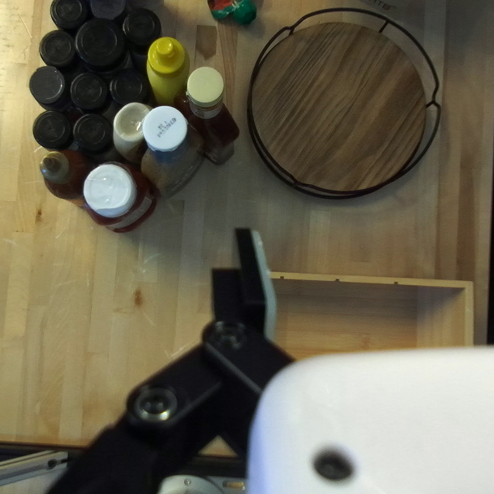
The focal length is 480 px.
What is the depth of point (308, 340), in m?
0.62
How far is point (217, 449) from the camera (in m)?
0.62
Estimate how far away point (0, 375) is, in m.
0.63
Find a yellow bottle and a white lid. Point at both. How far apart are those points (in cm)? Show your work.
Yellow bottle: pixel (167, 54), depth ≈ 50.0 cm
White lid: pixel (109, 187), depth ≈ 49.4 cm
Offset in the image plane ≈ 15.2 cm
Depth offset = 50.0 − 49.4 = 0.6 cm
Straight-line distance = √(offset in the image plane² + depth offset²) = √(15.2² + 0.6²) = 15.2 cm
